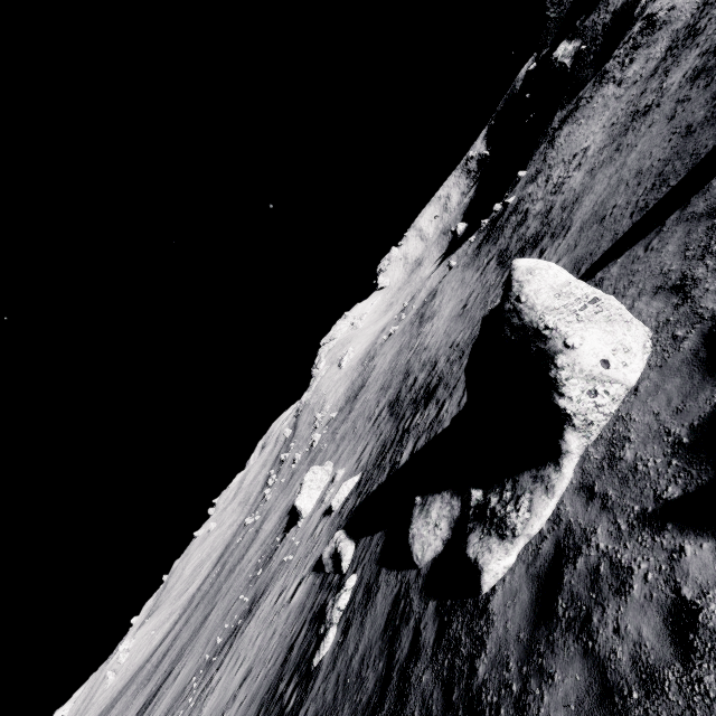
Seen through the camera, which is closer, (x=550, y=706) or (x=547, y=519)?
(x=550, y=706)

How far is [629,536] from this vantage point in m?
4.75

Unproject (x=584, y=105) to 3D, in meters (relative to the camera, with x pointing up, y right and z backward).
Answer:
(27.73, 24.90, -39.34)

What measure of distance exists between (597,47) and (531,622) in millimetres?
71481

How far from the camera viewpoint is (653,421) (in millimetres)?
5547

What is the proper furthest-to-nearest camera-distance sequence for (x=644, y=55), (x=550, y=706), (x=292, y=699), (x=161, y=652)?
(x=161, y=652) > (x=644, y=55) > (x=292, y=699) > (x=550, y=706)

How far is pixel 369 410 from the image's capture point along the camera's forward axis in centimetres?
4356

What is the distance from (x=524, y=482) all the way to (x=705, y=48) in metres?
24.6

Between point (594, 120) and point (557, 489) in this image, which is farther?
point (594, 120)

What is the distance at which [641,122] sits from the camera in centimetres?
1967

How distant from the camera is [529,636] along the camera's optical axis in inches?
206

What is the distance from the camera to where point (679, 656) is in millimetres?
3514

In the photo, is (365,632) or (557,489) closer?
(557,489)

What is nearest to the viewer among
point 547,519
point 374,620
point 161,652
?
point 547,519

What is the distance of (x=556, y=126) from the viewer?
51.8 m

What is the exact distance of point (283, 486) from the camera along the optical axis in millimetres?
72750

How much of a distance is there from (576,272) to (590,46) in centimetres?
6334

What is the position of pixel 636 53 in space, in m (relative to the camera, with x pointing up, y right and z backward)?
(28.95, 26.40, -34.00)

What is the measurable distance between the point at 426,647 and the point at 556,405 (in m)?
5.59

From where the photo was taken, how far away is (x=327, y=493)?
30.6 meters

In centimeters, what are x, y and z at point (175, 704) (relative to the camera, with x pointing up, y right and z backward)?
(-2661, -1406, -2752)

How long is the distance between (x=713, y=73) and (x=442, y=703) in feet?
73.2

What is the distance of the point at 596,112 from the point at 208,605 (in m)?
73.8
